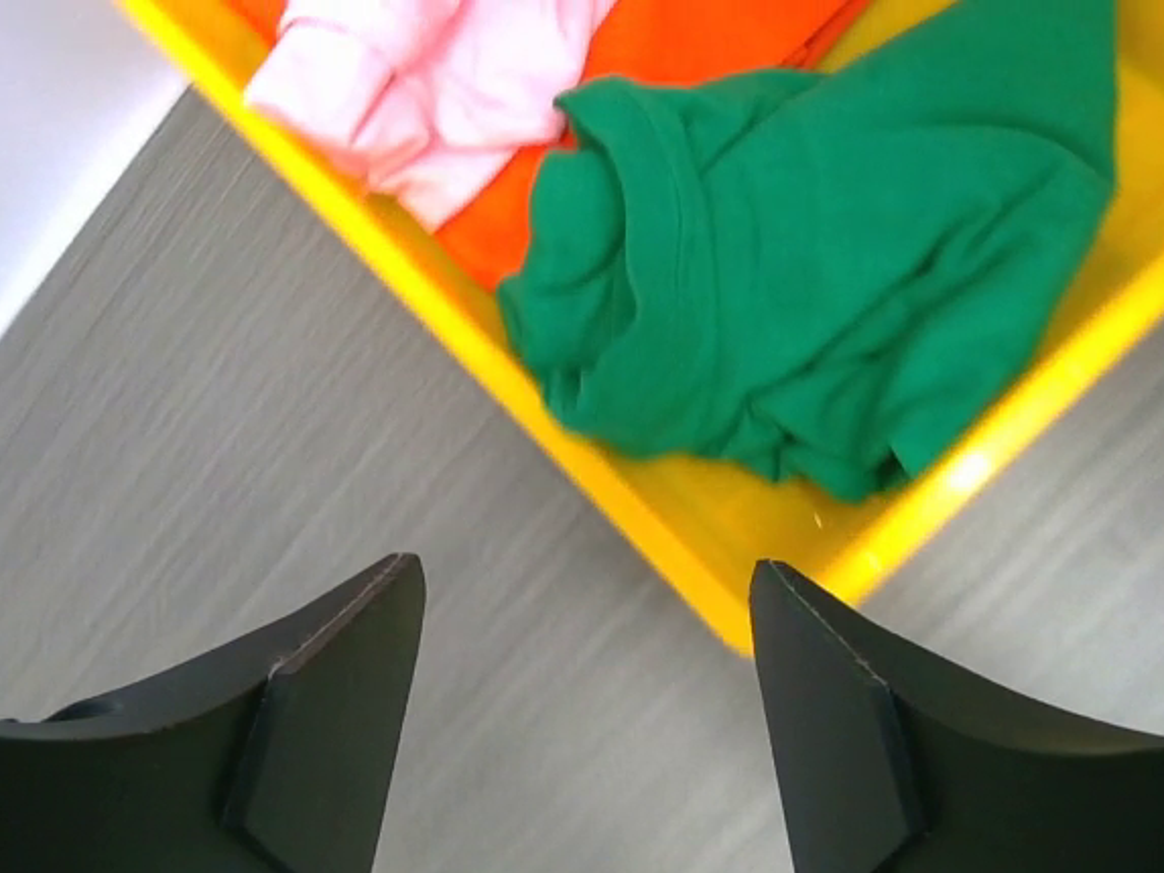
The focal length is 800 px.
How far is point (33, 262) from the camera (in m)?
0.400
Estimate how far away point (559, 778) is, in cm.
32.0
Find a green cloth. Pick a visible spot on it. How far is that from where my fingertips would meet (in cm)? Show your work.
Where the fingertips would meet: at (581, 582), depth ~ 14.9 cm
Green cloth: at (789, 273), depth ~ 26.5 cm
Forward = object depth - fingertip depth = 26.5 - 14.9 = 11.6 cm
Right of the fingertips ~ 6.7 cm
Down from the fingertips ~ -8.9 cm
Straight-line distance = sqrt(forward**2 + right**2 + down**2) = sqrt(11.6**2 + 6.7**2 + (-8.9)**2) = 16.1 cm
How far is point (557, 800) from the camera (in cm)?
32.0
